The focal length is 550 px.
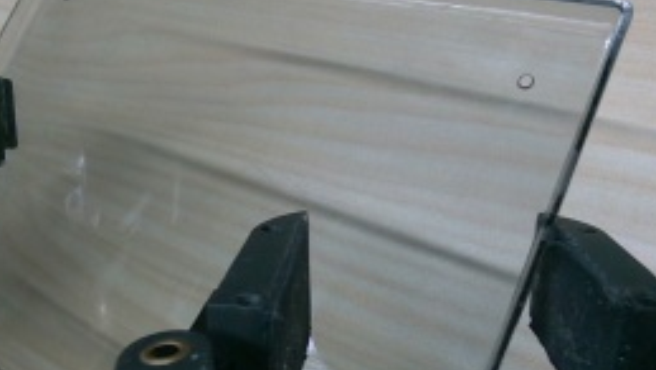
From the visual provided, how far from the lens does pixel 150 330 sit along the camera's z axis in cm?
18.6

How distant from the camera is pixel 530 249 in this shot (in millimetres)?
154

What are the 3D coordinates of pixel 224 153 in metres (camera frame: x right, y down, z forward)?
(-0.040, -0.012, 0.221)

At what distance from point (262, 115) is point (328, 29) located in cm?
5.0

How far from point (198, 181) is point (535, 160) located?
0.12 meters

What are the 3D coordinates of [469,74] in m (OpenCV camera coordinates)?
(0.052, -0.040, 0.200)

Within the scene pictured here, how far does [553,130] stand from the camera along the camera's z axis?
0.571 ft

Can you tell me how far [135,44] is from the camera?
0.29 m

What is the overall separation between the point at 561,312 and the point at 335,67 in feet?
0.53

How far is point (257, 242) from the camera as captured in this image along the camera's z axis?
0.09 m

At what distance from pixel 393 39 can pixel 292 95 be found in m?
0.05

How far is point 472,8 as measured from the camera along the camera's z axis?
0.22 m

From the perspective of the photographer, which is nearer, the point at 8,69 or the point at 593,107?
the point at 593,107

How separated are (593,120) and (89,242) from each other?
18.8cm

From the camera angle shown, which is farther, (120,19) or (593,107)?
(120,19)

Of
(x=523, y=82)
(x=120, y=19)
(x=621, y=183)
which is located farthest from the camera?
(x=120, y=19)

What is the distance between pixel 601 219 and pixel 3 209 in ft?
0.79

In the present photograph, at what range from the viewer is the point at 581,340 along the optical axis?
78 millimetres

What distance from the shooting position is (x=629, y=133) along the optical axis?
0.537ft

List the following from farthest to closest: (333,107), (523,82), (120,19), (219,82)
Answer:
(120,19)
(219,82)
(333,107)
(523,82)

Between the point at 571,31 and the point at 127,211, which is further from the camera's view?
the point at 127,211

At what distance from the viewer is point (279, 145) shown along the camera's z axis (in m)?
0.21

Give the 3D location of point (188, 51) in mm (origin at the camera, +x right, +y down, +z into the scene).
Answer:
(-64, -62, 268)
